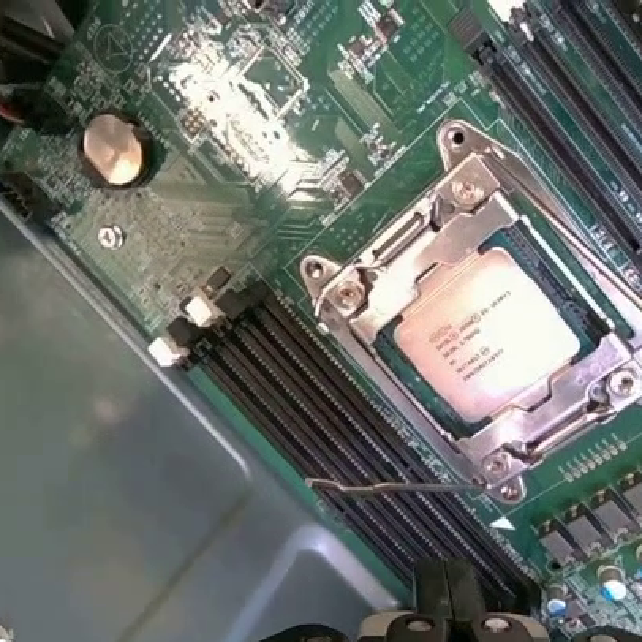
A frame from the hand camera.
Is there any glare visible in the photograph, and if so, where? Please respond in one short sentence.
Yes, there is bright glare on the green circuit board in the upper left part of the image.

The cpu @ [487, 336] width? Round it. Use a full sentence.
The cpu @ [487, 336] is roughly 0.04 meters across.

Give the depth of the cpu @ [487, 336] relative to the camera. Round it. Use a full sentence.
The photo places the cpu @ [487, 336] at a depth of 0.18 meters.

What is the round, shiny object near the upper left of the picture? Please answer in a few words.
A coin cell battery

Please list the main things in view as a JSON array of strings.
["motherboard", "CPU", "CPU socket with metal frame", "memory slots", "coin cell battery", "screw", "metal lever", "grey metal panel", "black gripper"]

